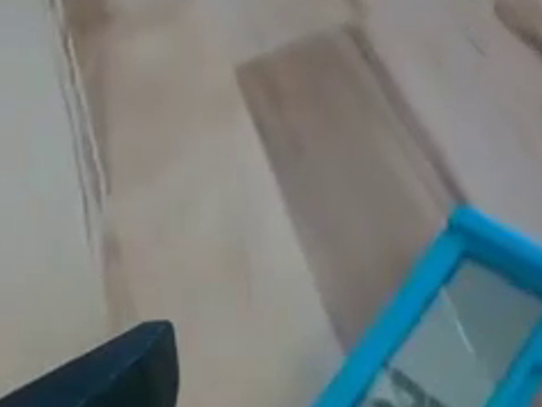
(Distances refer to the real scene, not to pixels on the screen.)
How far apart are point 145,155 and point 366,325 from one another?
8.3cm

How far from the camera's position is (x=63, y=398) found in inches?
3.20

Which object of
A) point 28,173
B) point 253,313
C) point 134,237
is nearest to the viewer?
point 253,313

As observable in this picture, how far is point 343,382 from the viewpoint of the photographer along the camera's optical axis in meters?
0.157

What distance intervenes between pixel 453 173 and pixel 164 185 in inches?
3.10

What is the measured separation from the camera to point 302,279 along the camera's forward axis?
0.602 ft

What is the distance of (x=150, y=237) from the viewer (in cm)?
20.1

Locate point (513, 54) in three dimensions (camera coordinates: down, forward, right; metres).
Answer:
(-0.041, 0.201, 0.067)

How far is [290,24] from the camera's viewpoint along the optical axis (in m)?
0.227

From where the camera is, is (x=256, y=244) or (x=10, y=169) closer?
(x=256, y=244)

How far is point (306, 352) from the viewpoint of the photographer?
0.174m

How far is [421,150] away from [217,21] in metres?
0.081

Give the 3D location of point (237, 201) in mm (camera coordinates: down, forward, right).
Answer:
(-1, 200, -8)

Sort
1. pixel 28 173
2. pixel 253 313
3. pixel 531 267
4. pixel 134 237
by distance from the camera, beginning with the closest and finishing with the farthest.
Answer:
pixel 531 267
pixel 253 313
pixel 134 237
pixel 28 173

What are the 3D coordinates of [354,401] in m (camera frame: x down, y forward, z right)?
(0.042, 0.158, 0.018)

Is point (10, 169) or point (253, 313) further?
point (10, 169)

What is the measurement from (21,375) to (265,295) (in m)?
0.063

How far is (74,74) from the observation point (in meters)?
0.239

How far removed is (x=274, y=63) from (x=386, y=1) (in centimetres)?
3.9

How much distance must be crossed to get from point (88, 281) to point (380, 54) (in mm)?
101

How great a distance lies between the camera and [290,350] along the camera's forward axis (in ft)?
0.575

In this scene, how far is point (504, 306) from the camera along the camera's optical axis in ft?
0.526

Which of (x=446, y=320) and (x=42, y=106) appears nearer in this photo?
(x=446, y=320)
